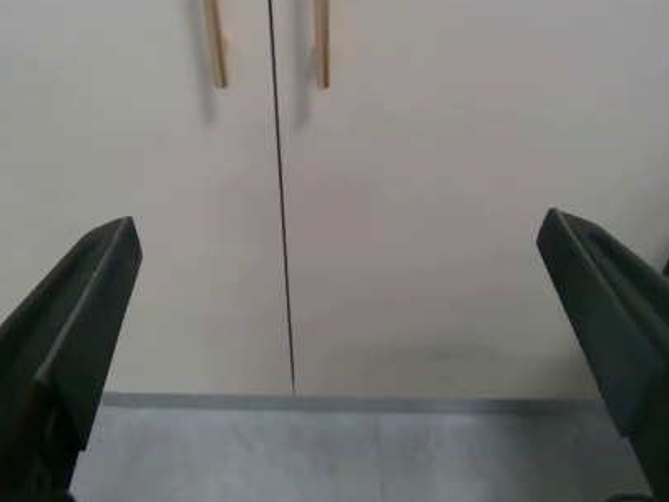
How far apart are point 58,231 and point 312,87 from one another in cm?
28.4

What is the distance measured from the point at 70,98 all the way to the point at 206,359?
350mm

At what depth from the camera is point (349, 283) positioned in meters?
0.562

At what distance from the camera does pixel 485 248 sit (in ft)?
1.756

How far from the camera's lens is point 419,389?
70.3cm

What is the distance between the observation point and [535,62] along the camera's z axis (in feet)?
1.342

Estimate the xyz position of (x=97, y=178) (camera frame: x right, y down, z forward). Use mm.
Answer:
(-211, -64, 461)

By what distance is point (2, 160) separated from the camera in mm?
443

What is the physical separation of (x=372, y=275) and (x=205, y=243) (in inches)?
6.81

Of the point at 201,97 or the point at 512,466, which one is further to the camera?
the point at 512,466

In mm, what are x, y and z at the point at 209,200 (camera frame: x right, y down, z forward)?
(-115, -47, 483)

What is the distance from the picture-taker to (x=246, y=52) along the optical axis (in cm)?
39.3

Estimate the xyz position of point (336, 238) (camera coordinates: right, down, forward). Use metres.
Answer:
(0.000, -0.013, 0.520)

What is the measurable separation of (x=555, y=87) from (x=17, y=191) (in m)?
0.467

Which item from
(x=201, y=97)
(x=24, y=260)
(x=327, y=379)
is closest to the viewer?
(x=201, y=97)

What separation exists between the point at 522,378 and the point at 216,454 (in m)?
0.436

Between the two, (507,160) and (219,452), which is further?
(219,452)

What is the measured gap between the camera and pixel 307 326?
60.8 cm

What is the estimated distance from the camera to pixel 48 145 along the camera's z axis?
0.436 metres

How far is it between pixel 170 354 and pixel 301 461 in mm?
263

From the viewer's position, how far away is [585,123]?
1.461 feet

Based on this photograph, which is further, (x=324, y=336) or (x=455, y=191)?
(x=324, y=336)

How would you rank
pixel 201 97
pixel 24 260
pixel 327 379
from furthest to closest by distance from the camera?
pixel 327 379 → pixel 24 260 → pixel 201 97
